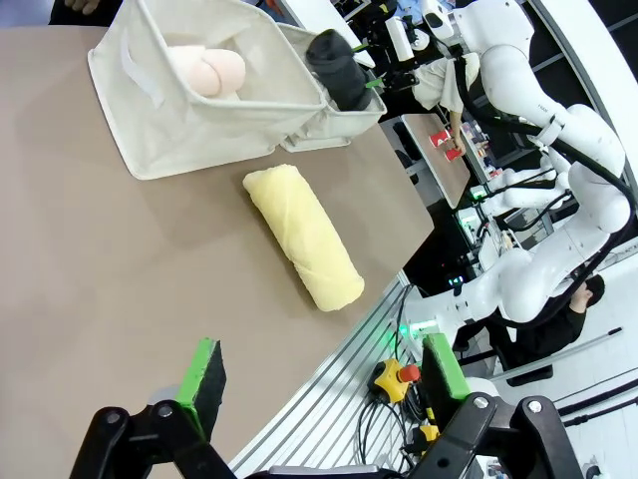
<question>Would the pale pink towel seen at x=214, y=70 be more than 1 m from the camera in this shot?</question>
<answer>No</answer>
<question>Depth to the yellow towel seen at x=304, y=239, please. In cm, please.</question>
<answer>48.4</answer>
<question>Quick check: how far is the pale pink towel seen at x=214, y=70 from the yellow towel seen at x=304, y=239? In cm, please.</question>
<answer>27.3</answer>
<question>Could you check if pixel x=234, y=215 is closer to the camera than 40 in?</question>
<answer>Yes</answer>
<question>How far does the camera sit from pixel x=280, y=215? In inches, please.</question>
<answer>19.0</answer>
